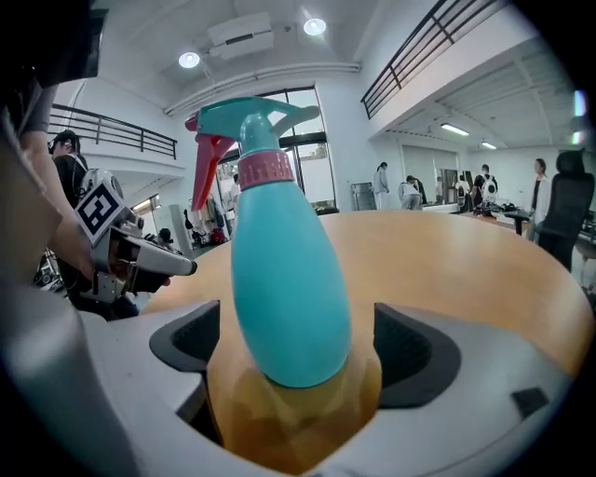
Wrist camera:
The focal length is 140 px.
Q: How far back from the lens is pixel (348, 235)?
(1) 0.26 m (2) 0.37 m
A: (2) 0.37 m
Q: Compute the depth of pixel (358, 208) in camera coordinates.
(1) 4.93 m (2) 3.47 m
A: (2) 3.47 m
Q: depth from camera for pixel (224, 177)
(1) 5.21 m (2) 3.62 m
A: (2) 3.62 m
Q: What distance is there between pixel (358, 208) and pixel (391, 209)?
(1) 1.76 m (2) 2.87 m (3) 1.08 m (4) 0.67 m
A: (3) 1.08 m
Q: What's the depth to pixel (391, 209)?
(1) 3.49 m (2) 7.86 m (3) 5.24 m (4) 2.33 m
A: (1) 3.49 m
